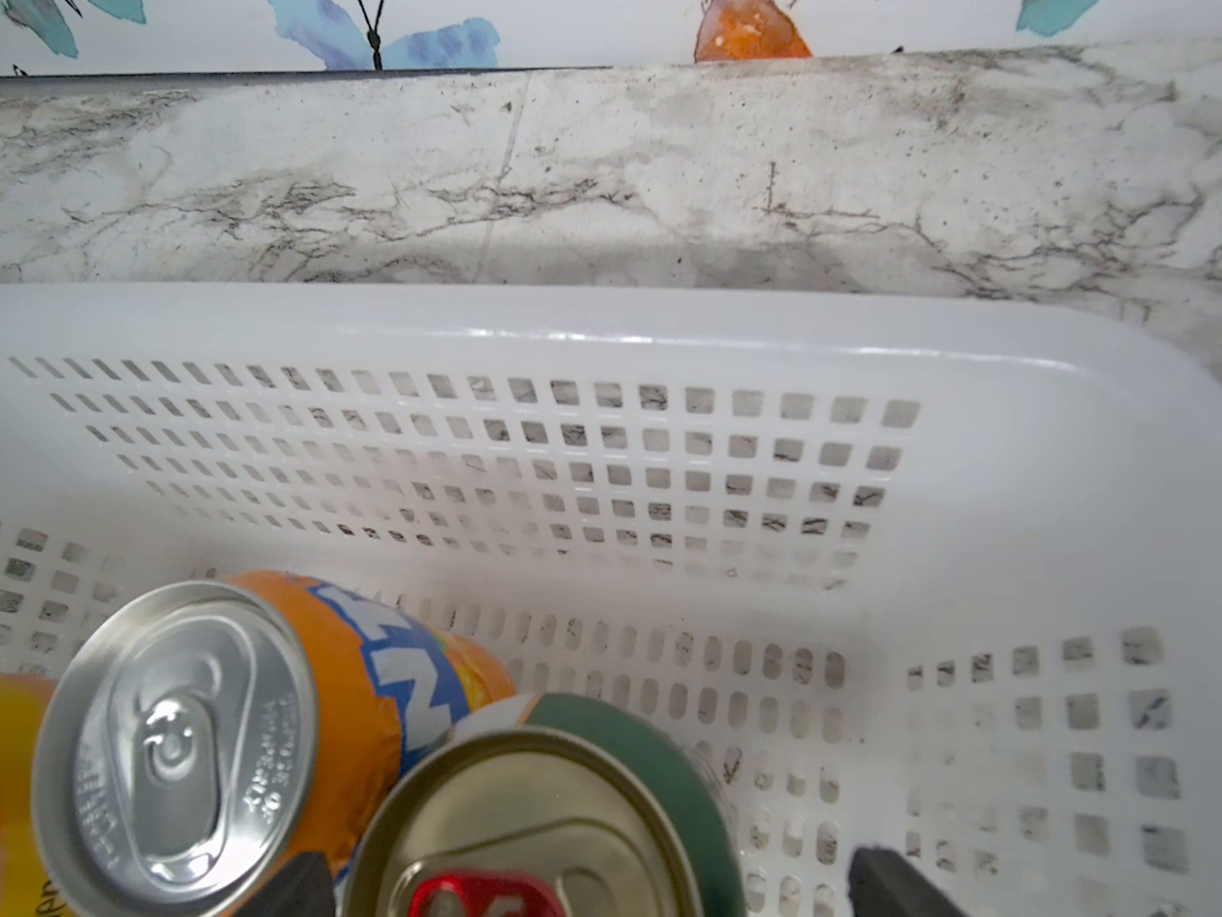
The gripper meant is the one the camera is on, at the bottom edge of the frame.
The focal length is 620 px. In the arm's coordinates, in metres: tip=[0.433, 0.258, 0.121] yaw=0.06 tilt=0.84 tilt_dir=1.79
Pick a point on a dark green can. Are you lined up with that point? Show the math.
Dark green can: pixel (530, 911)
Going straight down, the gripper lands at: (580, 894)
Error right in the image ≈ -0.005 m
Error up in the image ≈ -0.001 m
Image right, in the arm's axes = (cos(yaw), sin(yaw)) = (cos(0.06), sin(0.06)) = (0.998, 0.060)
Image up, in the arm's axes = (-sin(yaw), cos(yaw)) = (-0.060, 0.998)
Move = error right × image right + error up × image up = -0.005 × (0.998, 0.060) + (-0.001) × (-0.060, 0.998) = (-0.005, -0.001) m
Goal = tip + move = (0.433, 0.258) + (-0.005, -0.001) = (0.428, 0.257) m
Distance to move = √((-0.005)² + (-0.001)²) = 0.005 m
Lined up (within 0.02 m)? 0.005 < 0.02, so yes
